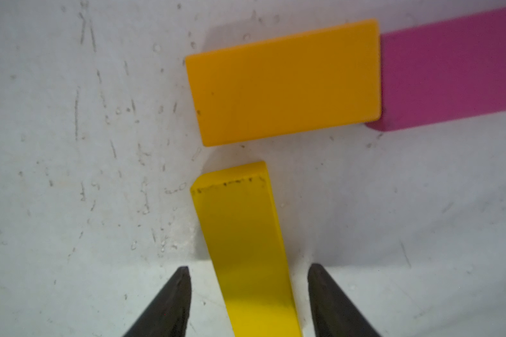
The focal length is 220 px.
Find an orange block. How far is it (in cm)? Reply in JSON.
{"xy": [283, 82], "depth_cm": 7.0}
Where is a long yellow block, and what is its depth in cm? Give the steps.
Location: (243, 249)
Opposite edges: (215, 271), (286, 255)
Span in pixels = sqrt((286 - 215)**2 + (271 - 255)**2) = 73 px
Real span ~ 3.0 cm
Distance from the camera = focal length * real span / span in pixels = 220 * 3.0 / 73 = 9.0 cm
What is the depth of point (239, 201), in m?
0.08
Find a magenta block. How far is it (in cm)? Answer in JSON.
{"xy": [471, 62], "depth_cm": 6.6}
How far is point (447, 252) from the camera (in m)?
0.10
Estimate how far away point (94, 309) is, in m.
0.12
